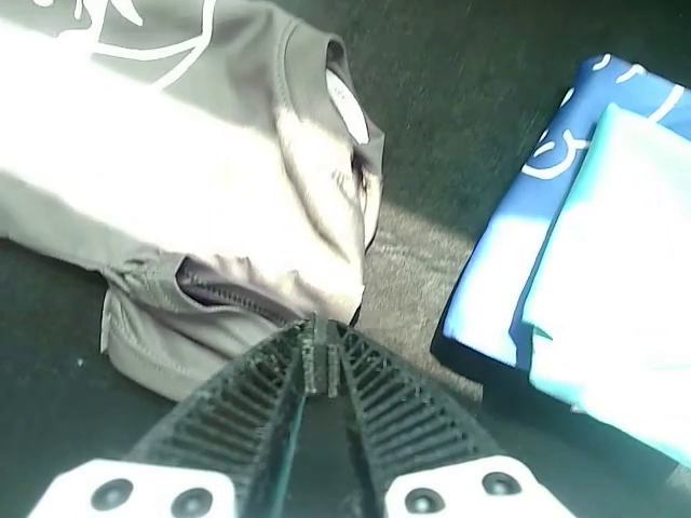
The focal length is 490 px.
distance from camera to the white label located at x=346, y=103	27.4 centimetres.
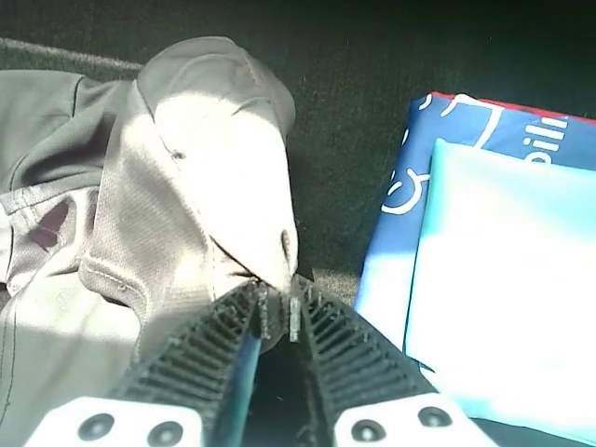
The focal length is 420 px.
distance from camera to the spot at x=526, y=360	19.6 centimetres.
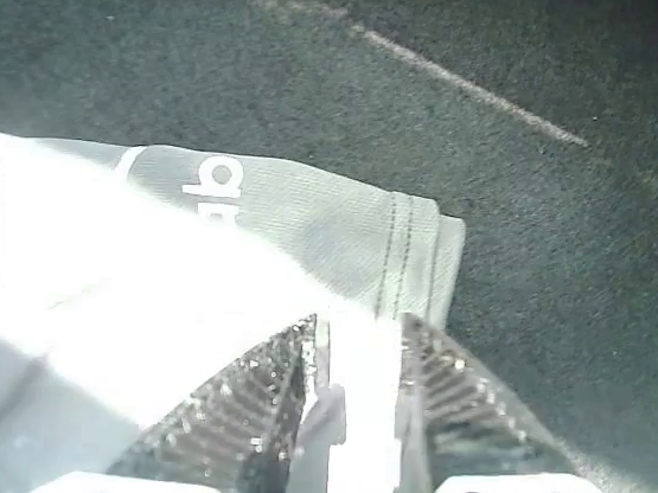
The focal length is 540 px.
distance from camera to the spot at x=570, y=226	20.3 centimetres.
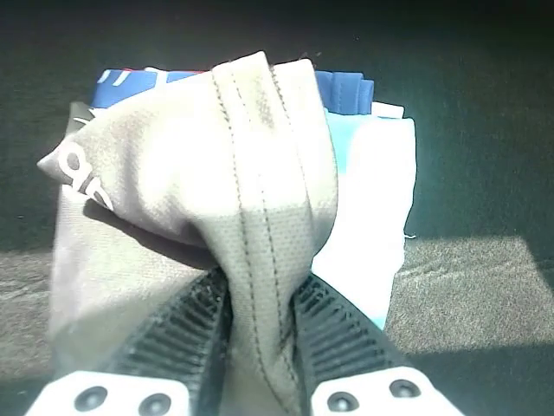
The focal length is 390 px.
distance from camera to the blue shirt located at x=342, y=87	23.1 centimetres.
